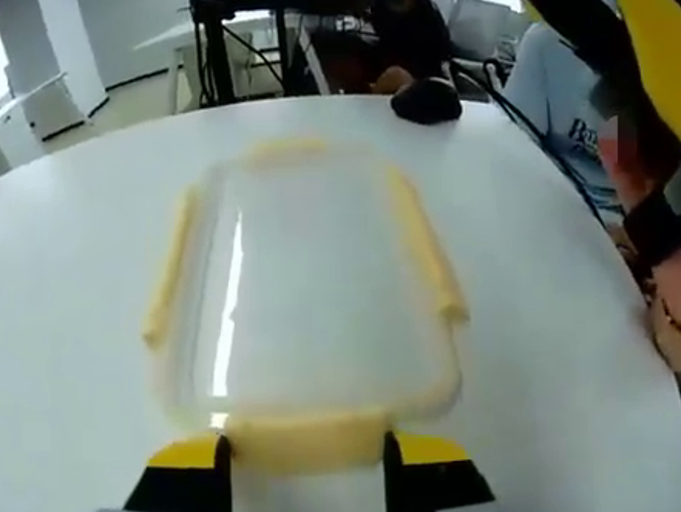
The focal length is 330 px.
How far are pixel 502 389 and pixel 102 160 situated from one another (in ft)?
1.31

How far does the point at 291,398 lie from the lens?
124 mm

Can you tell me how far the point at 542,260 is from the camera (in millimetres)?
180

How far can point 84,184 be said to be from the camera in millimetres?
245

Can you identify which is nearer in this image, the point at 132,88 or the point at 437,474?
the point at 437,474

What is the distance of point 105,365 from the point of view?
0.13 metres

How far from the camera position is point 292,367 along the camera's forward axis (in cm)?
13.4

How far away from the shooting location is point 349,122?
29.4cm

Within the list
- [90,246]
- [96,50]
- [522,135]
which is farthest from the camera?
[96,50]

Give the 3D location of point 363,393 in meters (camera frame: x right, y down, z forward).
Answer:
(0.011, 0.056, 0.126)

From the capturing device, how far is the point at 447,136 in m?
0.28

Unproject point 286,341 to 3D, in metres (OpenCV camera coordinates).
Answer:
(-0.024, 0.038, 0.142)

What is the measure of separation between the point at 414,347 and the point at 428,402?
0.088 ft

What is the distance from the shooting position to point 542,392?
124 millimetres

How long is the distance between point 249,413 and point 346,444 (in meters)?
0.04

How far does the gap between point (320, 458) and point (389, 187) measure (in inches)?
6.81

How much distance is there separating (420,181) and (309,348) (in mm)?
149

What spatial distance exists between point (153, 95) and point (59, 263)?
3564 mm

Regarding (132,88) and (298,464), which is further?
(132,88)

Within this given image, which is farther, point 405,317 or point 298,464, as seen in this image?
point 405,317

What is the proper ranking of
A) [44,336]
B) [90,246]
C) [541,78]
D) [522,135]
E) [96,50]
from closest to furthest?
1. [44,336]
2. [90,246]
3. [522,135]
4. [541,78]
5. [96,50]

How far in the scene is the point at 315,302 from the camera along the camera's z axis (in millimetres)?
157

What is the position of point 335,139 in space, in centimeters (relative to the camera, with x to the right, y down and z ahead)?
(-0.2, -10.0, 26.9)
